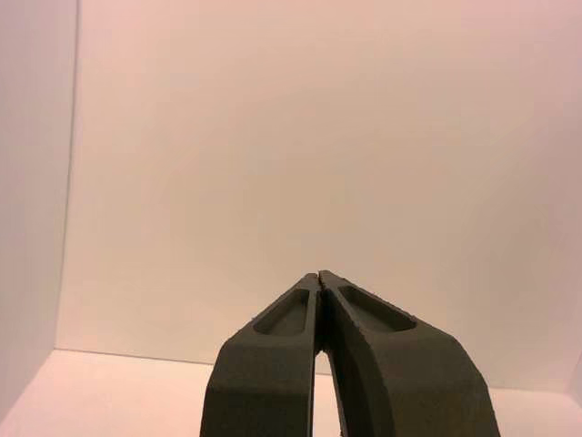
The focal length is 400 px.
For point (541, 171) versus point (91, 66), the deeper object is point (541, 171).
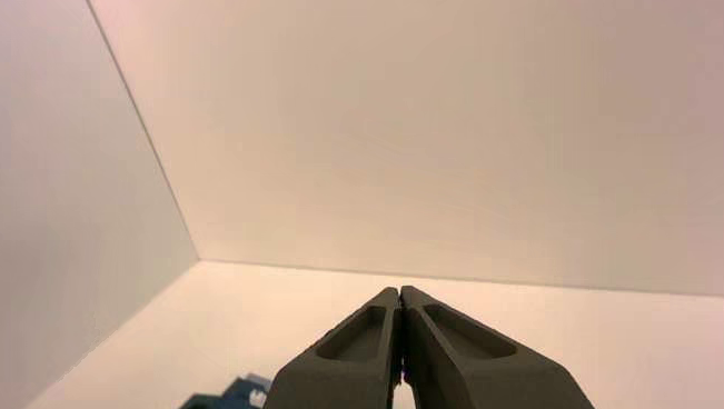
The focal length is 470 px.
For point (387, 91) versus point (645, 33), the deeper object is point (387, 91).
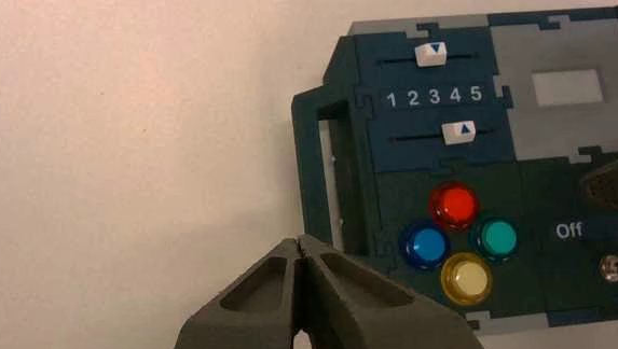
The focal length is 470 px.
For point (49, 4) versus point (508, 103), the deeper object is point (49, 4).
